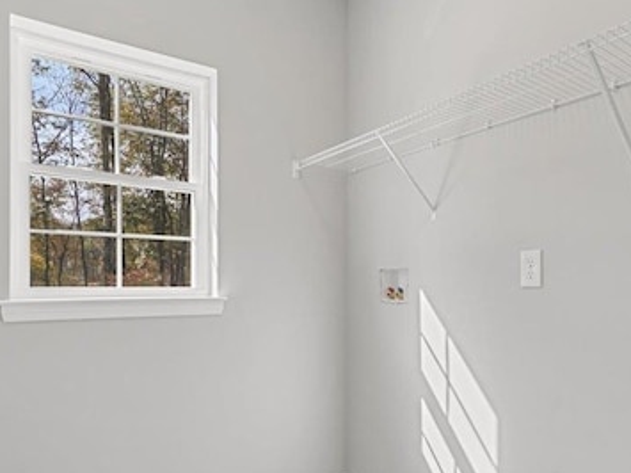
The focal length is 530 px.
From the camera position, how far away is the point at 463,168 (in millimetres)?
1990

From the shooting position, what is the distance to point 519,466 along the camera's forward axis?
165cm

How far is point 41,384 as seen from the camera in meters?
1.99

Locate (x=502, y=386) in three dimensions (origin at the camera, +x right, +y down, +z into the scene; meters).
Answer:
(0.66, 0.53, 1.74)

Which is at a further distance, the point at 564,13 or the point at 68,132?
the point at 68,132

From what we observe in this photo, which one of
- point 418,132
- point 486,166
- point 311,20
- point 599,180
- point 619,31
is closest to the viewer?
point 619,31

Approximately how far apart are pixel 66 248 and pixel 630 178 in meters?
1.97

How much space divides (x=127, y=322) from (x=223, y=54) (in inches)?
48.2

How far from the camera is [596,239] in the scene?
1.48 meters

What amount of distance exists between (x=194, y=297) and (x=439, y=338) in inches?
41.1

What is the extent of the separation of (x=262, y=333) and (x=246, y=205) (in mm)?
587

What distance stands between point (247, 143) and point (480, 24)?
1111mm

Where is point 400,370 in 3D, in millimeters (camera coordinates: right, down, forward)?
(385, 600, 2273)

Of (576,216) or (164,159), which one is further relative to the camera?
(164,159)

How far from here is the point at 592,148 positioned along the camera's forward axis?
151 centimetres

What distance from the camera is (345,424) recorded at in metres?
2.63

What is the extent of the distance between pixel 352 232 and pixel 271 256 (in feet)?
1.46

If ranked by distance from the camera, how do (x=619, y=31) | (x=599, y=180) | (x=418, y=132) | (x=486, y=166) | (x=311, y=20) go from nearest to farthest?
(x=619, y=31)
(x=599, y=180)
(x=486, y=166)
(x=418, y=132)
(x=311, y=20)

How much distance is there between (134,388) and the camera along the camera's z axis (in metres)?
2.15

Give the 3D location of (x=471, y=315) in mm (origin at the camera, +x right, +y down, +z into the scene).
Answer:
(589, 297, 1898)

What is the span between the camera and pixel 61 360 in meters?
2.03

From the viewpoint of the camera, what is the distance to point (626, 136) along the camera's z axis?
4.53ft

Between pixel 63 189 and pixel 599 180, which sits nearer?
pixel 599 180
